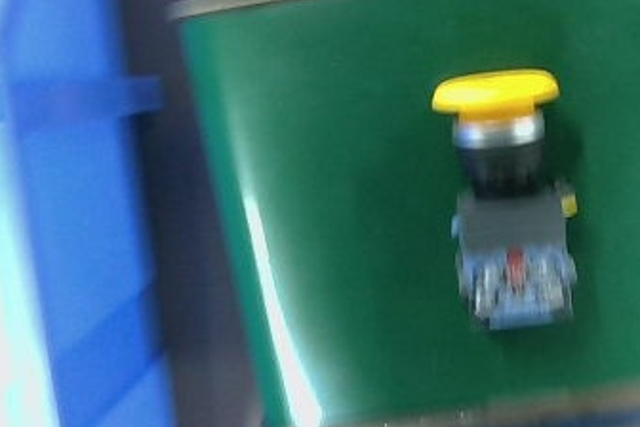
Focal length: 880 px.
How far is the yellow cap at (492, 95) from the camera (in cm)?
28.2
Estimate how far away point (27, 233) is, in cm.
24.1
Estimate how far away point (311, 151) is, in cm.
29.7
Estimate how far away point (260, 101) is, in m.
0.294
